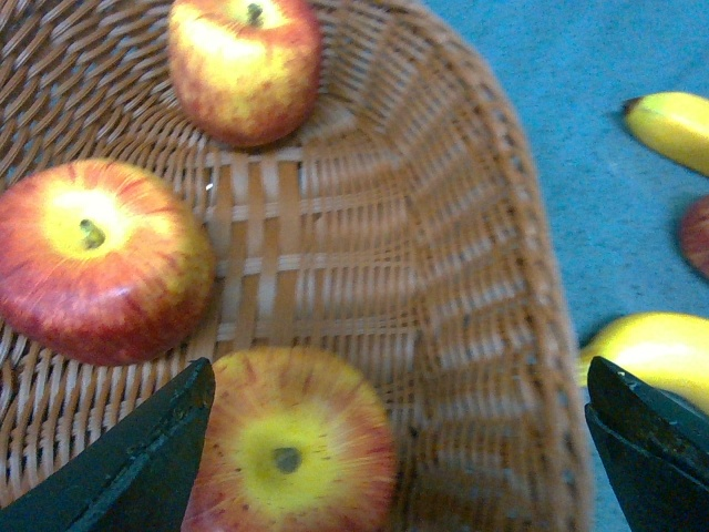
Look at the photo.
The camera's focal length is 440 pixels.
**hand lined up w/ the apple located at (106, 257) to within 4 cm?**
No.

